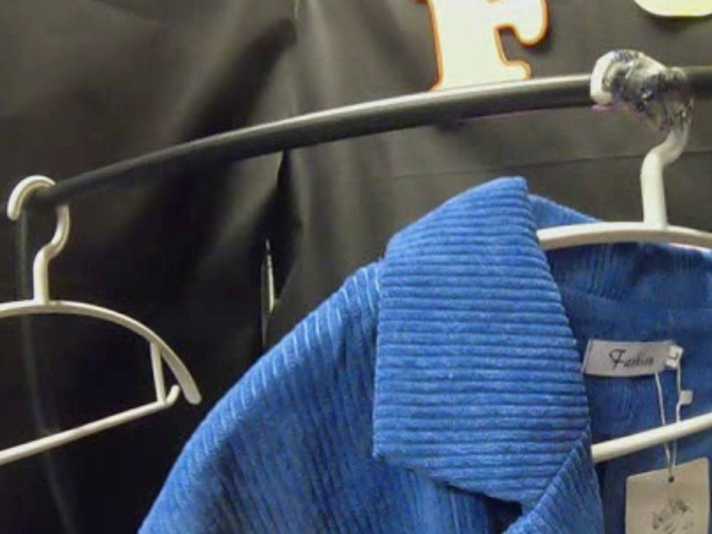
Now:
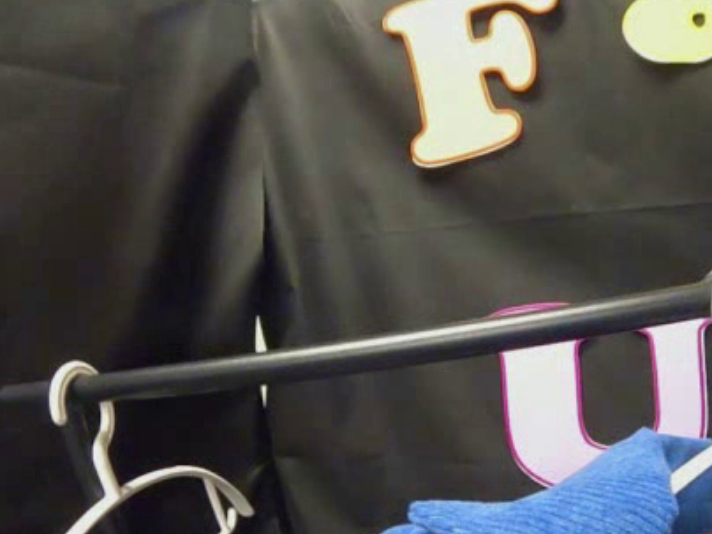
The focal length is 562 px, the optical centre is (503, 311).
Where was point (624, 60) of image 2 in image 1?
[631, 15]
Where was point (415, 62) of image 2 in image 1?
[436, 21]
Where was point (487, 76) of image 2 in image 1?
[501, 31]
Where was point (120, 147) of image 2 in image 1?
[152, 72]
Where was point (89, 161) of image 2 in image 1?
[120, 77]
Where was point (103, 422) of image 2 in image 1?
[57, 231]
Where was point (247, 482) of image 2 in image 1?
hidden
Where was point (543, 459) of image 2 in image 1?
hidden
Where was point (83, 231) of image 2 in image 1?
[104, 135]
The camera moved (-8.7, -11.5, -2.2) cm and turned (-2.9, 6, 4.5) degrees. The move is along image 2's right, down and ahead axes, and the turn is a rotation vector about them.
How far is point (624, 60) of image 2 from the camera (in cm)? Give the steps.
In image 1: (631, 15)
Lens distortion: too large to triangulate
Estimated depth ≈ 62.9 cm
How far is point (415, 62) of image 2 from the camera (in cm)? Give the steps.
In image 1: (436, 21)
Lens distortion: too large to triangulate
Estimated depth ≈ 69.8 cm
